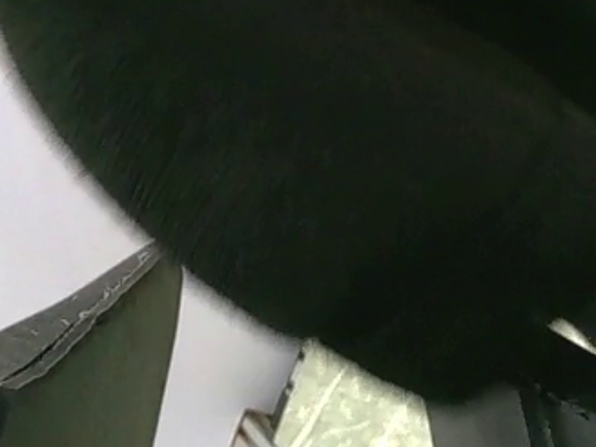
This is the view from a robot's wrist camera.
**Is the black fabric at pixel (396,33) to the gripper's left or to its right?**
Right.

